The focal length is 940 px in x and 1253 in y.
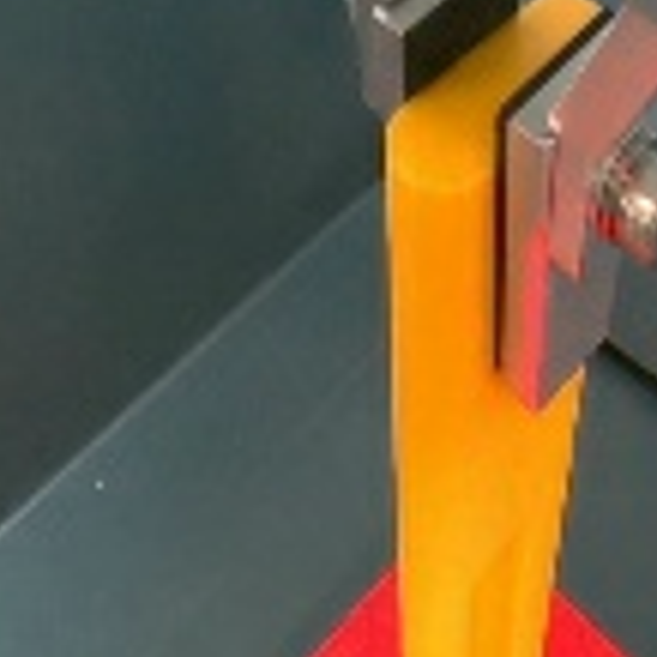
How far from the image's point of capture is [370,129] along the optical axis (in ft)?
1.43

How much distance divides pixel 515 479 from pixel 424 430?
0.03 meters

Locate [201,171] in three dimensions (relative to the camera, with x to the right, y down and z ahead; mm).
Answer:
(-47, -44, 380)

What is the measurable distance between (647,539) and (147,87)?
21.7cm

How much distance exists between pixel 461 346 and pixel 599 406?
23.3 centimetres

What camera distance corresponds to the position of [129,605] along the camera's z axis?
328 mm

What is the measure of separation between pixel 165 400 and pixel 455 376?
0.810 feet

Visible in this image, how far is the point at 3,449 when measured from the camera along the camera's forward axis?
348 millimetres

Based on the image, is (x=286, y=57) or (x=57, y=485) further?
(x=286, y=57)

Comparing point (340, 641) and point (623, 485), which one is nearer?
point (340, 641)

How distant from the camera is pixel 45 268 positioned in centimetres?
34.5

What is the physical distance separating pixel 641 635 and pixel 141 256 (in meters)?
0.21

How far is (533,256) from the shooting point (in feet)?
0.43

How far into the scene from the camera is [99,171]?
351mm

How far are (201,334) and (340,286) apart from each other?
6.0cm

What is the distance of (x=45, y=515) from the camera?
353mm

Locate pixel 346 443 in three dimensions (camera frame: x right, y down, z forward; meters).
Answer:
(0.008, 0.033, 0.360)

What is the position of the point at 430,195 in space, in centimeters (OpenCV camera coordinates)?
(1.4, -1.3, 12.6)

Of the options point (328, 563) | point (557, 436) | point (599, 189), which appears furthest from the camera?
point (328, 563)

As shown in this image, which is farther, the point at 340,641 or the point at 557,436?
the point at 340,641

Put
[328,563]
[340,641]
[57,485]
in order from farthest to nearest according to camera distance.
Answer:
[57,485] → [328,563] → [340,641]

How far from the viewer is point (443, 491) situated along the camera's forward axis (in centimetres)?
16.1

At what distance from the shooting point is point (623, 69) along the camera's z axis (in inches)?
4.44
